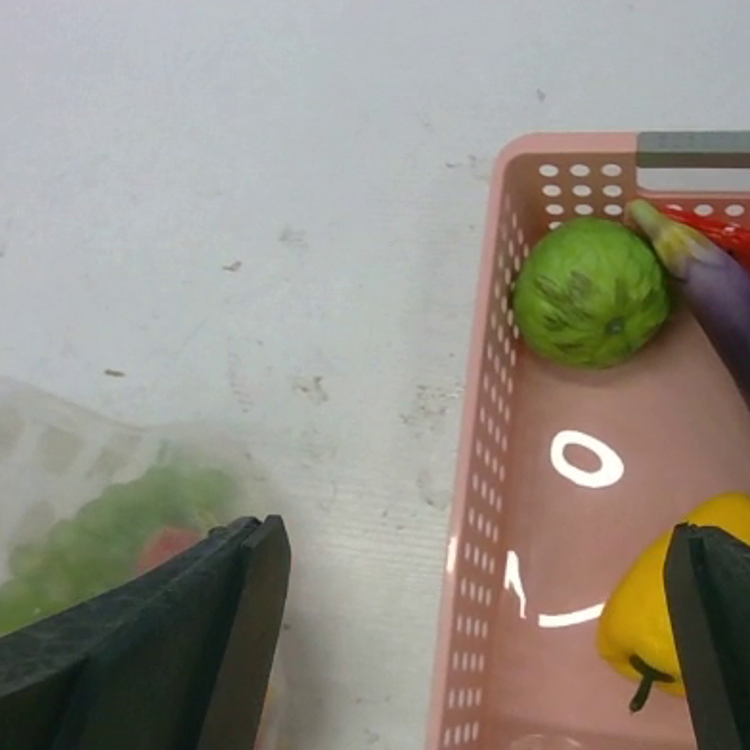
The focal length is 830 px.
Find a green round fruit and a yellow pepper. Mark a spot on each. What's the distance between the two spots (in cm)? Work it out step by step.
Green round fruit: at (588, 289), depth ≈ 36.7 cm
Yellow pepper: at (634, 624), depth ≈ 32.7 cm
Difference in the image plane ≈ 13.9 cm
Depth difference = 36.7 - 32.7 = 4.0 cm
Total distance = √(difference in the image plane² + depth difference²) = √(13.9² + 4.0²) = 14.5 cm
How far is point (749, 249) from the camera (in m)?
0.381
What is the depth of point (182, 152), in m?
0.517
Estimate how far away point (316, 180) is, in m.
0.494
